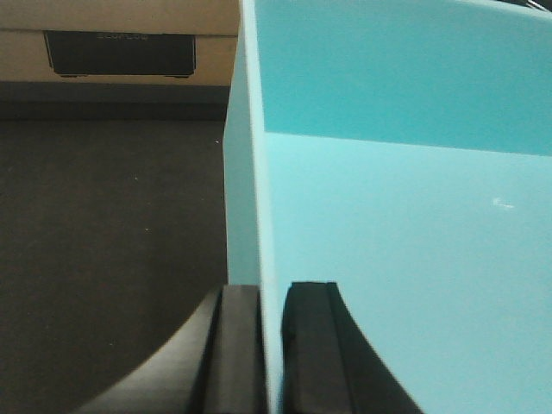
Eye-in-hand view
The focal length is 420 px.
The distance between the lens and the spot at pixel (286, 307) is ten centimetres.
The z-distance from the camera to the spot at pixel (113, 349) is forty-nine centimetres.
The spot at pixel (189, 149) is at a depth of eighty-one centimetres.
